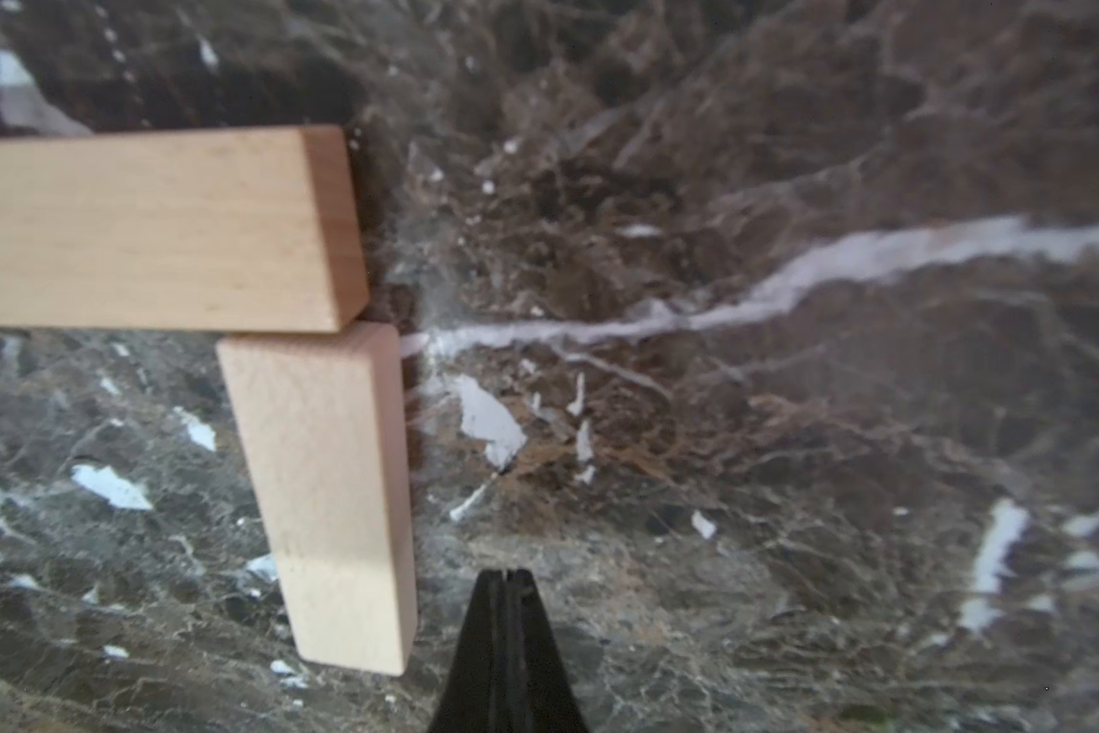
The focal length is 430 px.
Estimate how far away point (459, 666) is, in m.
0.067
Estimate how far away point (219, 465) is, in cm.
11.0
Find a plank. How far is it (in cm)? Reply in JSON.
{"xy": [174, 228], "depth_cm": 6.8}
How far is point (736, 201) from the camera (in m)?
0.071
